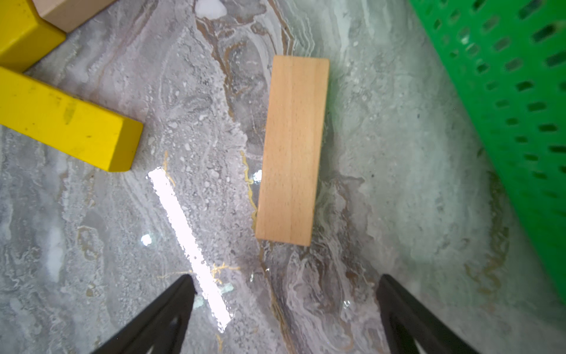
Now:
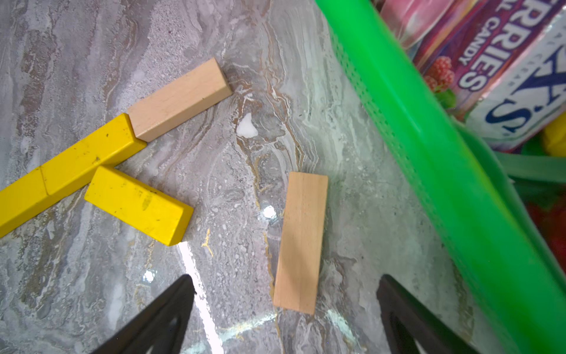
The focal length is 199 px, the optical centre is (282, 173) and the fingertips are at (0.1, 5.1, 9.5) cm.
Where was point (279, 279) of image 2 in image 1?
[263, 206]
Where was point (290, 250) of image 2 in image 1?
[276, 165]
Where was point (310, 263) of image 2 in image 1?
[304, 182]
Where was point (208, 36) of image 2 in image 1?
out of view
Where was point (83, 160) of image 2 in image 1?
out of view
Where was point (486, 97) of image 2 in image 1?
out of view
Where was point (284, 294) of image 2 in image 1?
[271, 225]
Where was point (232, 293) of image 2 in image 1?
[203, 230]
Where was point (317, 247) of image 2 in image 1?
[314, 160]
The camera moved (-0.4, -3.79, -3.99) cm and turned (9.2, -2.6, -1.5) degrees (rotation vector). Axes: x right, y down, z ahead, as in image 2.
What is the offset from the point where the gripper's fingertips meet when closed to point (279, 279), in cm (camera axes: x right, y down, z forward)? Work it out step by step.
In image 1: (263, 206)
Lens distortion: small, but non-square pixels can throw off triangulation
Depth ≈ 13.9 cm
Right of the camera ≈ -0.2 cm
Down from the camera ≈ 6.9 cm
From the fingertips = (right, down, depth) − fingertips = (-0.2, 6.9, 13.9) − (0.1, 5.1, 9.5) = (-0.3, 1.8, 4.4) cm
Between the fingers? no
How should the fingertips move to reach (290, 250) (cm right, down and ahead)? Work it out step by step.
In image 1: (276, 165)
Lens distortion: small, but non-square pixels can throw off triangulation
Depth ≈ 14.1 cm
Right of the camera ≈ 0.5 cm
Down from the camera ≈ 5.1 cm
From the fingertips = (right, down, depth) − fingertips = (0.5, 5.1, 14.1) − (0.1, 5.1, 9.5) = (0.4, 0.0, 4.6) cm
Between the fingers? no
